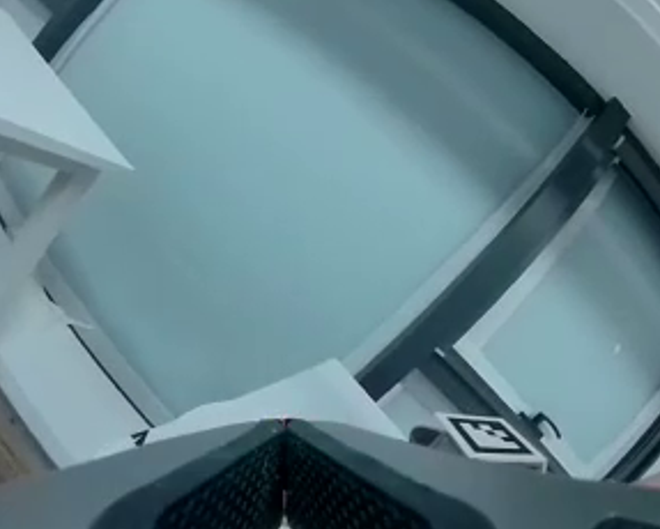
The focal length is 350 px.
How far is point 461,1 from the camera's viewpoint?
0.858 meters

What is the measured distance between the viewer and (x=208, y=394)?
1.004 meters

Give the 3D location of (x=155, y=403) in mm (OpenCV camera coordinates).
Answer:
(-557, 466, 1004)

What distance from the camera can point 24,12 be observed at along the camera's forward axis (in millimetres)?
975

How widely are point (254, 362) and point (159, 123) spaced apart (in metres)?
0.805

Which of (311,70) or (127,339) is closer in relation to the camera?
(311,70)

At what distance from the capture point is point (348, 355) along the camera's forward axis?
0.959 meters

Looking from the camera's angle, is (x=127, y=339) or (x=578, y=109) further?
(x=127, y=339)

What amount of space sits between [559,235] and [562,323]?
0.246 metres

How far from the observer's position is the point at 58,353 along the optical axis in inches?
34.12

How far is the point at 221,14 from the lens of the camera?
36.20 inches

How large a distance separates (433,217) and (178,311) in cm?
79.3

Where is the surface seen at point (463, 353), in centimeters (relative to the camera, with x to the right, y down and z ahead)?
(36.9, 24.4, 93.5)

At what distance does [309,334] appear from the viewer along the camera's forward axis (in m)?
0.966

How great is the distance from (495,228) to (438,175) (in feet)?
0.680

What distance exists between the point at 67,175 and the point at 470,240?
3.105 ft

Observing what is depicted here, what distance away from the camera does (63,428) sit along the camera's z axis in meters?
0.709

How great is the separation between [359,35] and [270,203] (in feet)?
1.847

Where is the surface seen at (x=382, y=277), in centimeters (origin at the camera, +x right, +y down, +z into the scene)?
(14.3, 3.4, 94.1)

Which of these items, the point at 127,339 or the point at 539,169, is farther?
the point at 127,339

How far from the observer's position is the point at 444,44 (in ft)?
2.897
